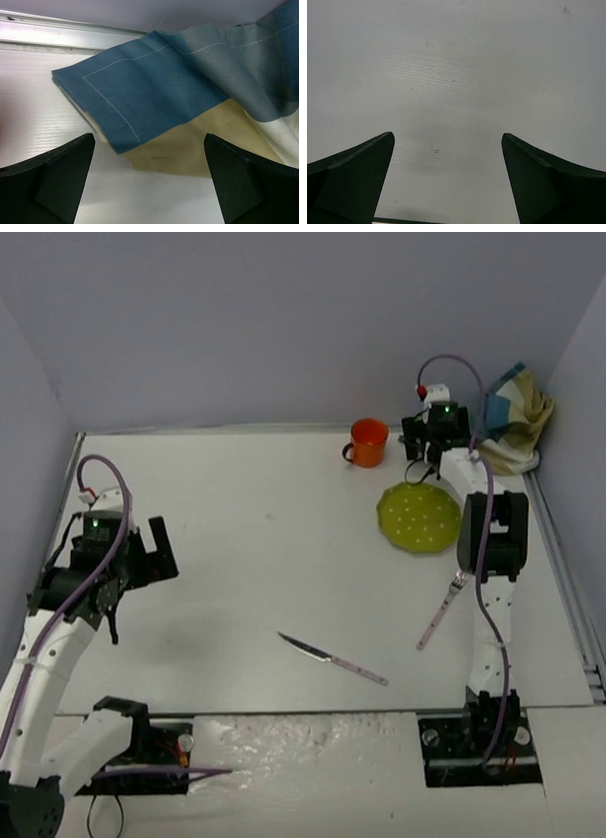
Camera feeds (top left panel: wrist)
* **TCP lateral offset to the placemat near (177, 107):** 1.3 inches to the right.
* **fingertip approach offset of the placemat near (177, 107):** 2.4 inches.
